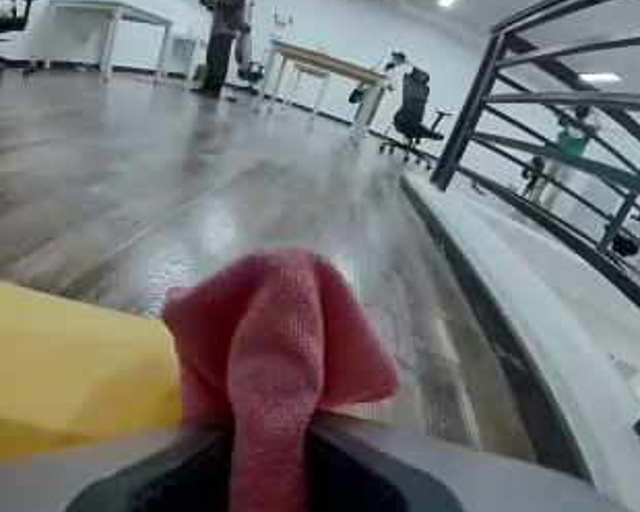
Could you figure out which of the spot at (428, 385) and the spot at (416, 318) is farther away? the spot at (416, 318)
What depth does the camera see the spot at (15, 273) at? 296 millimetres
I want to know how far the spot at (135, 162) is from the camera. 763 millimetres
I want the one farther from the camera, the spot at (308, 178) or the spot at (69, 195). the spot at (308, 178)
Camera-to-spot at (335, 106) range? 4665 millimetres
